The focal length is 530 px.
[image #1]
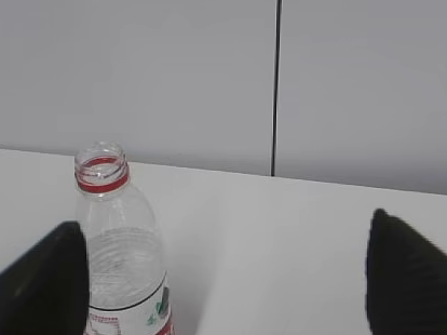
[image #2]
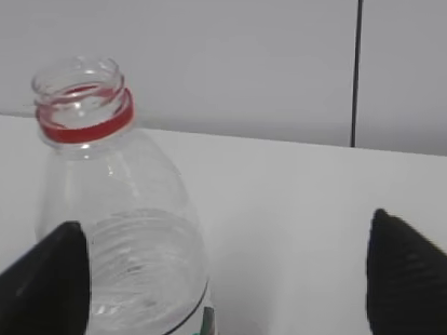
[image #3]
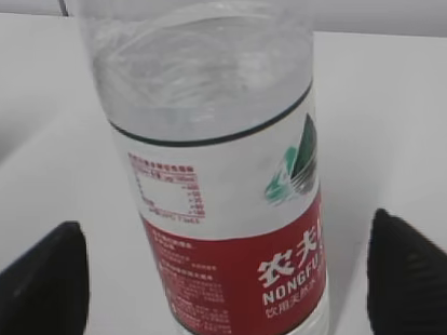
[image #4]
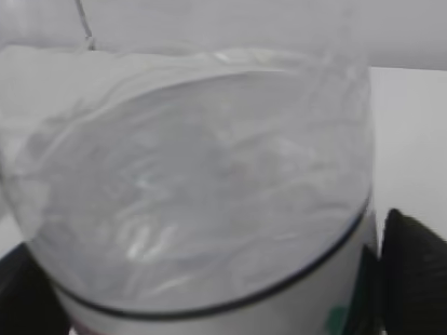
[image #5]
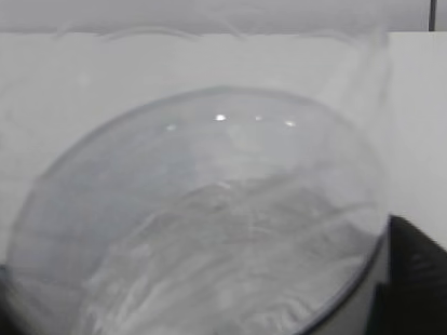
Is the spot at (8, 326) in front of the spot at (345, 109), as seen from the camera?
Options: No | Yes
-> Yes
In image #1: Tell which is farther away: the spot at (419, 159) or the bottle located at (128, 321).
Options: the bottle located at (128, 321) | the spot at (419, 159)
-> the spot at (419, 159)
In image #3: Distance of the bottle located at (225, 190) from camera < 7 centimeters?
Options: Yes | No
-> No
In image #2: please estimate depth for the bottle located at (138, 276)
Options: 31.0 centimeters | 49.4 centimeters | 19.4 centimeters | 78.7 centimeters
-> 19.4 centimeters
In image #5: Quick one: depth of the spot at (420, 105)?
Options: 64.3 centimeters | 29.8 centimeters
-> 29.8 centimeters
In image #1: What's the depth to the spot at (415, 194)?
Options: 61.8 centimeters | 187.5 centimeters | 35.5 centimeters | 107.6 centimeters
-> 61.8 centimeters
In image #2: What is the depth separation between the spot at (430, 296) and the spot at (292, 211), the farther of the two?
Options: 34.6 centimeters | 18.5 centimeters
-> 34.6 centimeters
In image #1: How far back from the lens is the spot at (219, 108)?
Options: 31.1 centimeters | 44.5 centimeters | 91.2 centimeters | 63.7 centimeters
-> 63.7 centimeters
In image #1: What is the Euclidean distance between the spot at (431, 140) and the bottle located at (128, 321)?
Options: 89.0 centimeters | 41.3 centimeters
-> 41.3 centimeters
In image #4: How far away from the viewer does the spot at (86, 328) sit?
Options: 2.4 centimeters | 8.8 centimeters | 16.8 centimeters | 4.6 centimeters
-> 8.8 centimeters
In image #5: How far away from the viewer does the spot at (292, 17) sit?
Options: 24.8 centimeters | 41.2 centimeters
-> 41.2 centimeters
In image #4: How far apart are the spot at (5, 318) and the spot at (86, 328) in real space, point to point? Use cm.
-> 1.4 centimeters
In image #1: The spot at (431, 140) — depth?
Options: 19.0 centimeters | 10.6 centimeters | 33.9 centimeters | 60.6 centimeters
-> 60.6 centimeters
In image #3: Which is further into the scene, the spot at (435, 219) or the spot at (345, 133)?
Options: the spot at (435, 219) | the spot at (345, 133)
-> the spot at (345, 133)
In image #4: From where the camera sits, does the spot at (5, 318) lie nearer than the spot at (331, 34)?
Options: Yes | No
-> Yes
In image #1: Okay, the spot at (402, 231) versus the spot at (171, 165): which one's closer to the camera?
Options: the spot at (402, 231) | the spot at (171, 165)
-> the spot at (402, 231)
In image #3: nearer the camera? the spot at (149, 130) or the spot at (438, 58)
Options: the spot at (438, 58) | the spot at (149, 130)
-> the spot at (149, 130)
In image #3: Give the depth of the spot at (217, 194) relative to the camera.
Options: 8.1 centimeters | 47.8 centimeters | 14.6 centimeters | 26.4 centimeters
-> 14.6 centimeters
